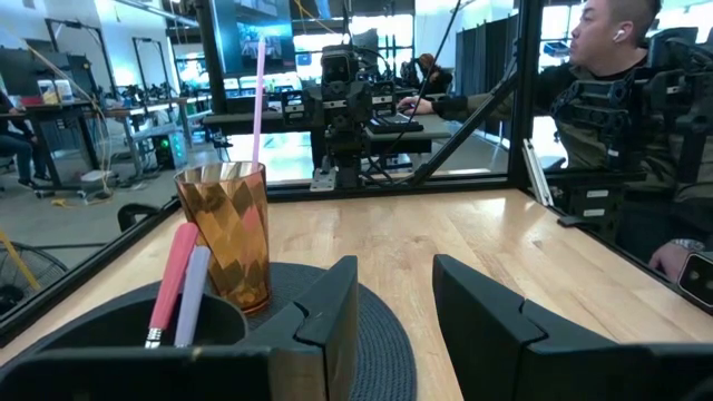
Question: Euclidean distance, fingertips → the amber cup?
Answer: 27.1 centimetres

